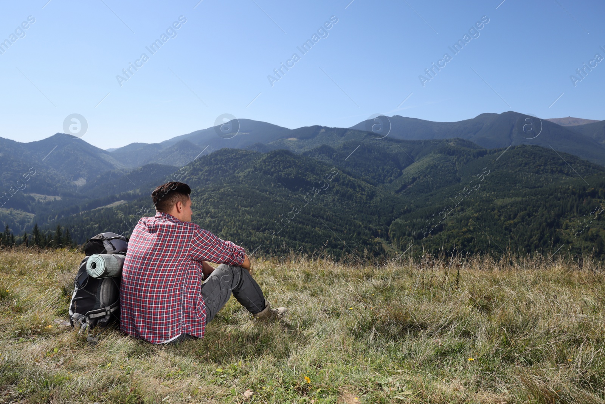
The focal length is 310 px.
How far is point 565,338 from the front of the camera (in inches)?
117

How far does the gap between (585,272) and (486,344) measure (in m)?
3.77

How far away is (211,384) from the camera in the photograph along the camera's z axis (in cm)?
242

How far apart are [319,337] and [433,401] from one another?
4.77 ft

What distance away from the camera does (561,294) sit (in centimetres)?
420

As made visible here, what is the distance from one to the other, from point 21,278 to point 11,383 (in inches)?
157

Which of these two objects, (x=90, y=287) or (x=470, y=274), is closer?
(x=90, y=287)

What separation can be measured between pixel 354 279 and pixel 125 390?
13.3ft

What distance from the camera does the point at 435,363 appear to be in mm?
2814

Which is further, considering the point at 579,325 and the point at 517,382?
the point at 579,325

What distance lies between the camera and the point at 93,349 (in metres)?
2.84

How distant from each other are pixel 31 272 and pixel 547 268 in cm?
960

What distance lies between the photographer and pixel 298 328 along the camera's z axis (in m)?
3.78

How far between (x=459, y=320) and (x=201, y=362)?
2.84 metres

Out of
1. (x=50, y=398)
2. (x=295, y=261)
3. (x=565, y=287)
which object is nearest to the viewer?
(x=50, y=398)

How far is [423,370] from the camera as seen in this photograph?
2.67 m

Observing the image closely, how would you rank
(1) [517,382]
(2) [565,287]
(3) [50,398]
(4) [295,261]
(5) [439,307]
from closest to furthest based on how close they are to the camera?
1. (3) [50,398]
2. (1) [517,382]
3. (5) [439,307]
4. (2) [565,287]
5. (4) [295,261]

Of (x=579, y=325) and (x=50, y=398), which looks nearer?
(x=50, y=398)

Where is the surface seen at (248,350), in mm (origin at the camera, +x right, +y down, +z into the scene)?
(-542, 1497, 3102)

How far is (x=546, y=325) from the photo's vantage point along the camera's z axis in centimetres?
320

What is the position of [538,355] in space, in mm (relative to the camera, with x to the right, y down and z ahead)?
(2180, 1420, 2832)

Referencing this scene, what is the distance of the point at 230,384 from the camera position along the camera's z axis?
2.46 m

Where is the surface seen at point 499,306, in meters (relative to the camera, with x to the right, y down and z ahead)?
(2.54, 1.34, 3.95)
